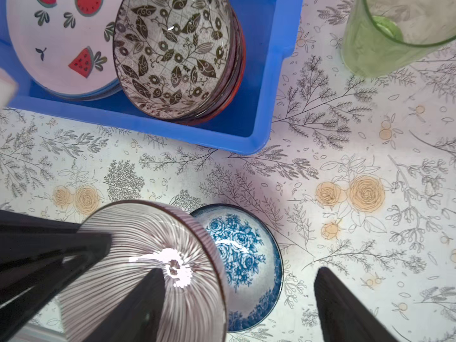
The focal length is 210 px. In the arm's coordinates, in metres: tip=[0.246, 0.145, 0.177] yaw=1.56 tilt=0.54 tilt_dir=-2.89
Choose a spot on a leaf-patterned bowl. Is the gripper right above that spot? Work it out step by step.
Leaf-patterned bowl: pixel (172, 53)
Where the gripper would land: (256, 217)
Gap right in the picture: about -0.086 m
Gap up in the picture: about 0.162 m
Picture right, in the arm's axes = (cos(yaw), sin(yaw)) = (cos(1.56), sin(1.56)) = (0.011, 1.000)
Picture up, in the arm's axes = (-sin(yaw), cos(yaw)) = (-1.000, 0.011)
Move = gap right * picture right + gap up * picture up = -0.086 * (0.011, 1.000) + 0.162 * (-1.000, 0.011) = (-0.163, -0.084) m
Target = tip + move = (0.246, 0.145) + (-0.163, -0.084) = (0.083, 0.061) m
Length of the move = sqrt((-0.163)^2 + (-0.084)^2) = 0.183 m
Lined up (within 0.02 m)? 0.183 >= 0.02, so no
